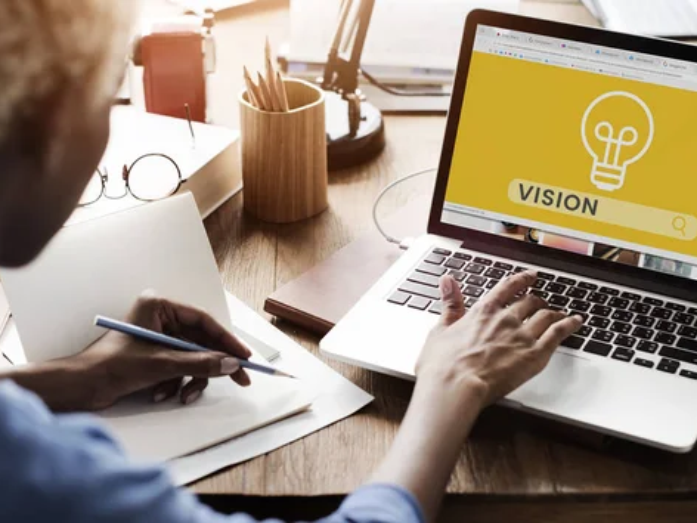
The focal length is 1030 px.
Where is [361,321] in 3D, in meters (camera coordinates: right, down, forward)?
(0.01, 0.06, 1.08)

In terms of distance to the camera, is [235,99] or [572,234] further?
[235,99]

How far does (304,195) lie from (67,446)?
71 centimetres

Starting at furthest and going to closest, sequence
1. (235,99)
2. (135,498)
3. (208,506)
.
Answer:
1. (235,99)
2. (208,506)
3. (135,498)

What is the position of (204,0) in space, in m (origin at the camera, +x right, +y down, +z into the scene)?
(-0.26, -0.48, 1.89)

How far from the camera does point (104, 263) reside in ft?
3.42

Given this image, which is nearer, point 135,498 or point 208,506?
point 135,498

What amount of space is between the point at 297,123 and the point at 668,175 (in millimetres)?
443

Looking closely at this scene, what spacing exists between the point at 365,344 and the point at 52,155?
47 centimetres

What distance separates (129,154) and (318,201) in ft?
0.84

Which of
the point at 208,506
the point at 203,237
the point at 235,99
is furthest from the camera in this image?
the point at 235,99

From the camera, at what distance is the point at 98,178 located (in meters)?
1.31

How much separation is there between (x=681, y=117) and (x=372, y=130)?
508mm

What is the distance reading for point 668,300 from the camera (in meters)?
1.09

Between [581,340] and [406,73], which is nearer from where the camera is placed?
[581,340]

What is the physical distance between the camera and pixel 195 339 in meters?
1.04

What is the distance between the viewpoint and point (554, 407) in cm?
95

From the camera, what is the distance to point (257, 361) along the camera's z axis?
1.05 metres

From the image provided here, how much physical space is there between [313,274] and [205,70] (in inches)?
17.7

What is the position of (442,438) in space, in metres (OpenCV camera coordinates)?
(0.08, 0.15, 0.88)

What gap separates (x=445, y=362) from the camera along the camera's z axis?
96cm

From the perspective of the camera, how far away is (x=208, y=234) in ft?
4.28

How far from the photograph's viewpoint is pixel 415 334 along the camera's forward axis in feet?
3.48
